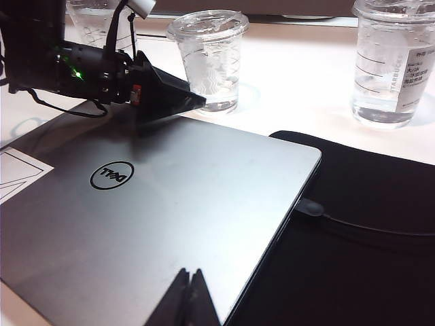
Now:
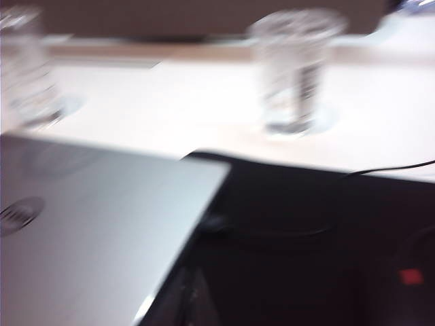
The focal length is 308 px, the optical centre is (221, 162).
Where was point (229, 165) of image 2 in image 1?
[319, 149]
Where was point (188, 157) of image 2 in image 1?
[273, 136]
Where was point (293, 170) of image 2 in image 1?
[394, 162]
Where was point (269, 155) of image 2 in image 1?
[363, 144]
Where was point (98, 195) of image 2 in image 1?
[185, 165]
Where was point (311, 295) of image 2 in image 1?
[420, 303]
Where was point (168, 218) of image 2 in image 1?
[258, 197]
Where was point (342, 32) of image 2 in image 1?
out of view
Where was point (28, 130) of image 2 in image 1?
hidden
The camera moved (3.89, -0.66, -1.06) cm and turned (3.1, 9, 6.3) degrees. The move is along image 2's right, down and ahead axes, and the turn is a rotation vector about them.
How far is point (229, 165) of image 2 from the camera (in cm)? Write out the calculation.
In image 1: (319, 149)
Lens distortion: small
With the camera's turn undone = (319, 149) rotated by (-3.1, -9, -6.3) degrees = (267, 158)
Shift in x = 267 - 229 = 38 px
Pixels from centre = 267 - 221 = 46 px
Depth = (focal length × move right - pixels from centre × move ahead) / shift = (308 × 3.89 - 46 × (-1.06)) / 38 = (1198.12 - (-48.76)) / 38 = 1246.88 / 38 = 32.8 cm
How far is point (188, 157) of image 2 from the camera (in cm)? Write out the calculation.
In image 1: (273, 136)
Lens distortion: small
With the camera's turn undone = (273, 136) rotated by (-3.1, -9, -6.3) degrees = (222, 150)
Shift in x = 222 - 188 = 34 px
Pixels from centre = 222 - 221 = 1 px
Depth = (focal length × move right - pixels from centre × move ahead) / shift = (308 × 3.89 - 1 × (-1.06)) / 34 = (1198.12 - (-1.06)) / 34 = 1199.18 / 34 = 35.3 cm
